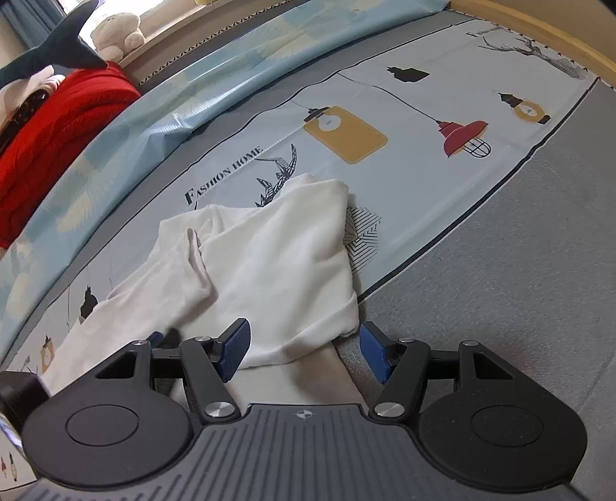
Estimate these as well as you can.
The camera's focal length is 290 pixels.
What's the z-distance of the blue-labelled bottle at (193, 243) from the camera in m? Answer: I don't see the blue-labelled bottle anywhere in the frame.
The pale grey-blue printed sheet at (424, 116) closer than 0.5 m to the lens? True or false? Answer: True.
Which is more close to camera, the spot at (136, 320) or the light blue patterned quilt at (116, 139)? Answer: The spot at (136, 320).
